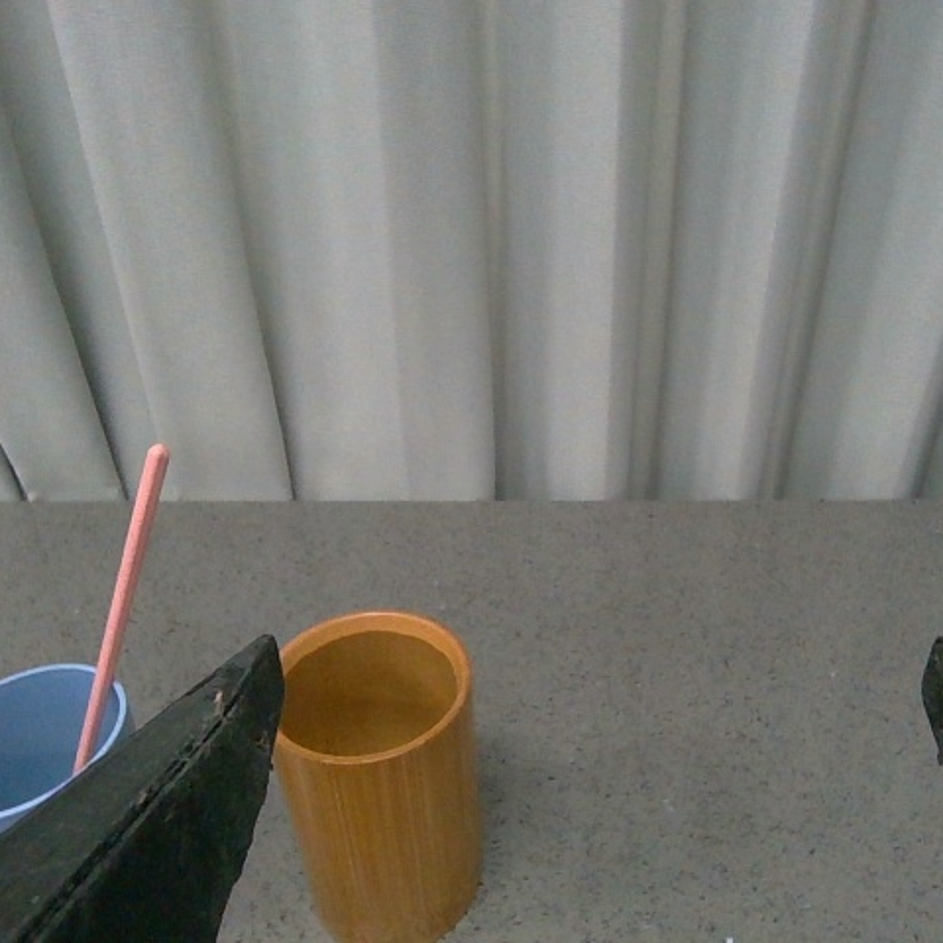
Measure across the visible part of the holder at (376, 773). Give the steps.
Real size: about 7.5 cm
Opposite edges: (281, 784), (475, 772)
Size in pixels = sqrt((475 - 281)^2 + (784 - 772)^2) = 194 px
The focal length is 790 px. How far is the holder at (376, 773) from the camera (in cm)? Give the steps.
Distance from the camera = focal length * real size / size in pixels = 790 * 7.5 / 194 = 30.5 cm
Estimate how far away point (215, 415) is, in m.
0.610
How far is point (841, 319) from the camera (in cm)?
62.6
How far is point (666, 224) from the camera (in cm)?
58.3
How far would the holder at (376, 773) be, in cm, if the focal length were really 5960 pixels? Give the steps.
Distance from the camera = focal length * real size / size in pixels = 5960 * 7.5 / 194 = 230.4 cm
